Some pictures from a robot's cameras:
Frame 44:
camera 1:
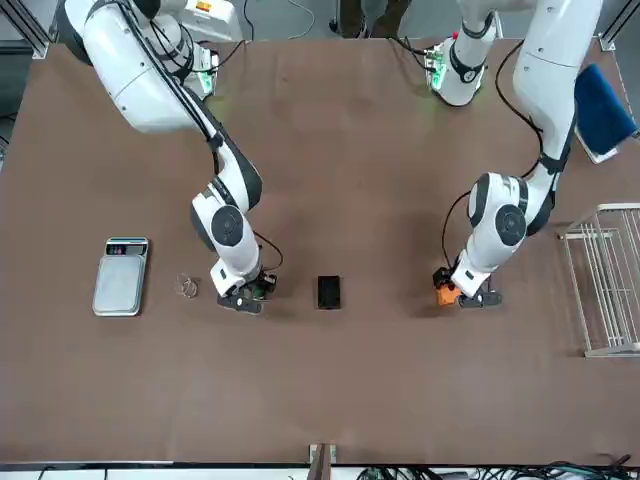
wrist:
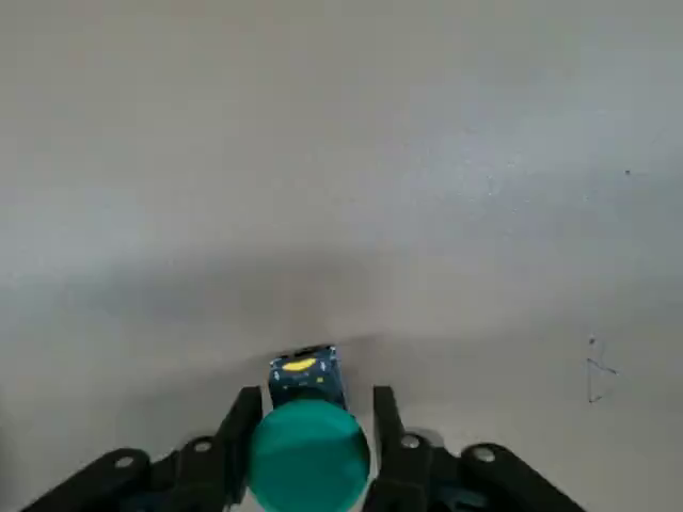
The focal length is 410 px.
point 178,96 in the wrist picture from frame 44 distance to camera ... 192 mm
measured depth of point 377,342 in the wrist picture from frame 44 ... 198 mm
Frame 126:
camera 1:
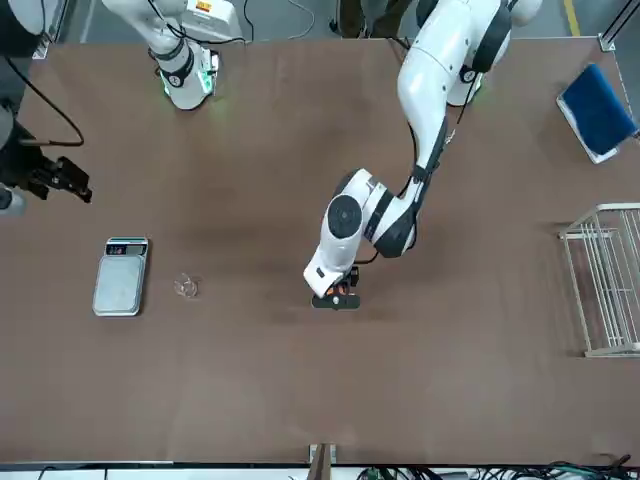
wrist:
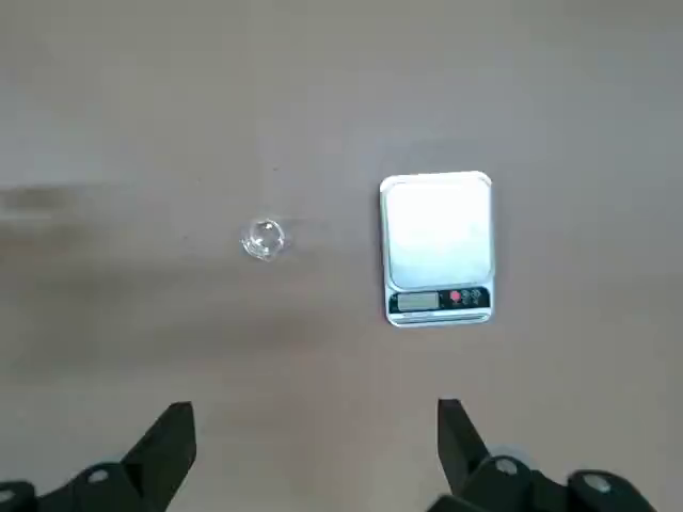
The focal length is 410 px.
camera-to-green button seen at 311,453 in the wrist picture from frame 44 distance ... 125 mm
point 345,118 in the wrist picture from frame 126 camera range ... 549 mm
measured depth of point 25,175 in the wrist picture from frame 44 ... 195 mm
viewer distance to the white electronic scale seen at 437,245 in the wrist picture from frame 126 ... 537 mm
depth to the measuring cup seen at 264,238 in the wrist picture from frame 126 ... 567 mm
